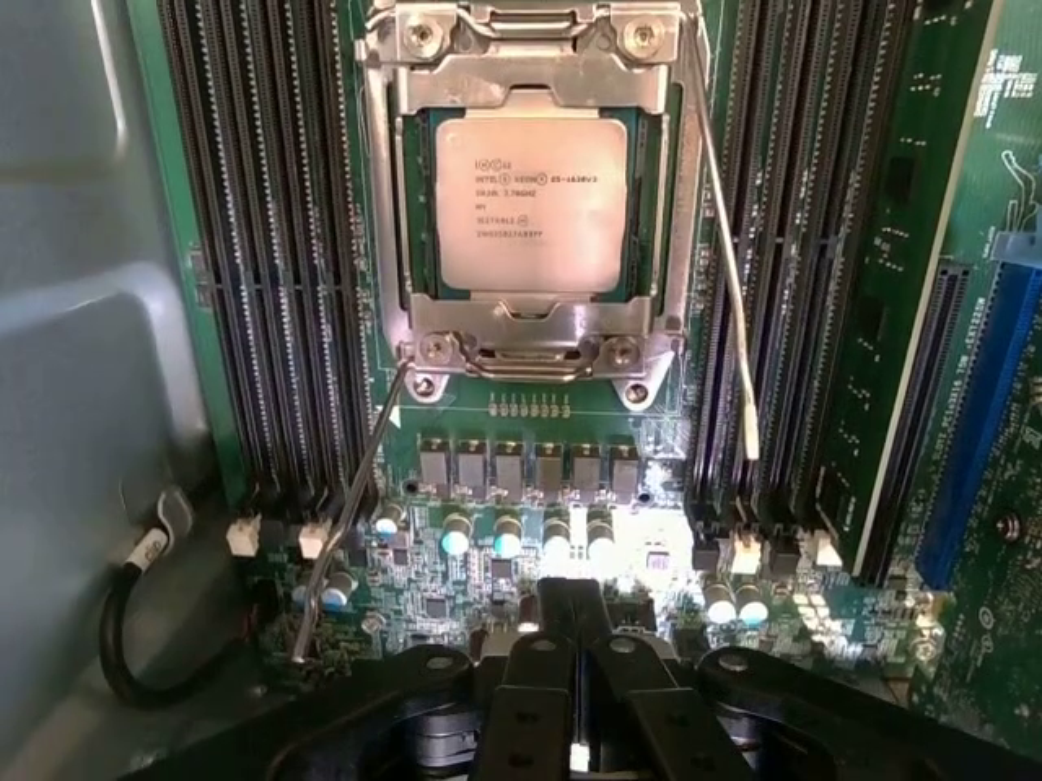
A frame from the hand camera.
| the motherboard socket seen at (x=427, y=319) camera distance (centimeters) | 15.7 |
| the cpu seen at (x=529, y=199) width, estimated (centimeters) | 4.3 |
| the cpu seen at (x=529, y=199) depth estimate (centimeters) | 14.5 |
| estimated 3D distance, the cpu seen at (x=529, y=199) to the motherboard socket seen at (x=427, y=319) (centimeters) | 3.8 |
